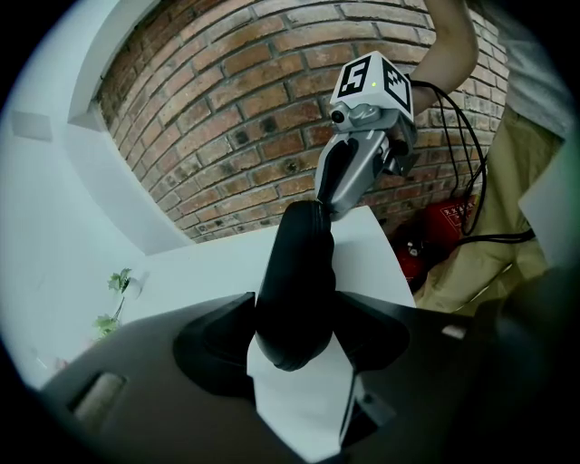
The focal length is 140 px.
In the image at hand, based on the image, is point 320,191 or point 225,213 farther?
point 225,213

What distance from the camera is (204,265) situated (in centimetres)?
22.1

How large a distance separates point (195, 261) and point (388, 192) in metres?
0.524

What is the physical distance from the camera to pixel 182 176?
0.365 m

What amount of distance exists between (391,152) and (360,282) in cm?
15.1

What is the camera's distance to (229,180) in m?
0.379

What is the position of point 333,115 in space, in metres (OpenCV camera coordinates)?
(0.053, -0.138, 0.136)

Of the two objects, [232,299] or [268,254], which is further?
[268,254]

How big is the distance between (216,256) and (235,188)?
9.61 inches

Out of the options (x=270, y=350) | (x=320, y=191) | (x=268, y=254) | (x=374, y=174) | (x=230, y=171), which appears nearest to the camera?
(x=270, y=350)

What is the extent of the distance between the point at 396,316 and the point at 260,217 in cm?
45.5

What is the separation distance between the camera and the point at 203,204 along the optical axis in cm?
43.9

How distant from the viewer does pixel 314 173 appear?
35.6 cm

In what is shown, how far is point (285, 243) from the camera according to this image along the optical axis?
0.118 meters

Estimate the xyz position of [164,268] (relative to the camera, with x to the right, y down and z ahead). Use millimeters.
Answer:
(-311, 101, 262)

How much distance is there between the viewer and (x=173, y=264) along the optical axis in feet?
0.854

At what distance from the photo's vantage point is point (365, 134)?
12.0cm
